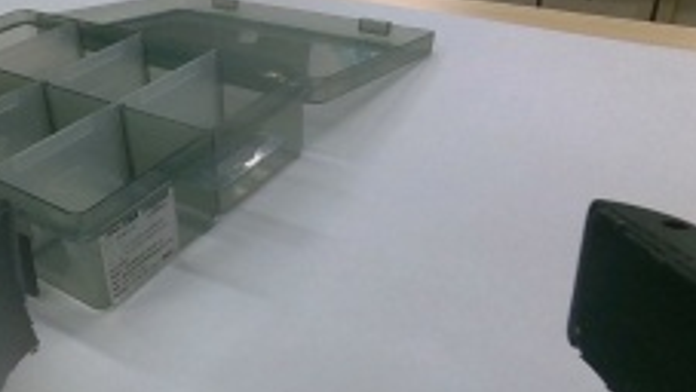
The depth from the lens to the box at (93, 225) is 19.2 cm.
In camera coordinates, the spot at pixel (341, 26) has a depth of 43.5 cm.
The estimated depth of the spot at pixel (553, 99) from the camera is 34.9 cm.
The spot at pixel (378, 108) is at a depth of 34.1 cm.
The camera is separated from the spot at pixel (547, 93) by 35.6 cm.
